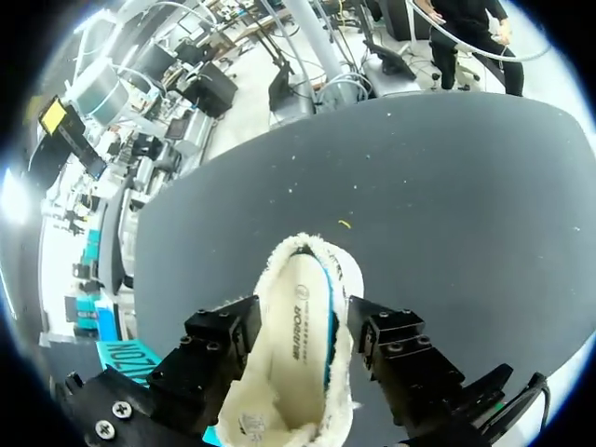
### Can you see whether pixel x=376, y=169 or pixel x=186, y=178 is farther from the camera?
Pixel x=186, y=178.

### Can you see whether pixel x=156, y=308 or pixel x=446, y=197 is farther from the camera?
Pixel x=156, y=308.

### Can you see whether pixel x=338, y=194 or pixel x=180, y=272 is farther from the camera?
Pixel x=180, y=272.

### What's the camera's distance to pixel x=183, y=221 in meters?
0.309m.

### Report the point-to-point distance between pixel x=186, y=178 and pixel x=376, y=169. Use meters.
0.354m.

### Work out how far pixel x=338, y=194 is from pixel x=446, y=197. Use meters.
0.107m.

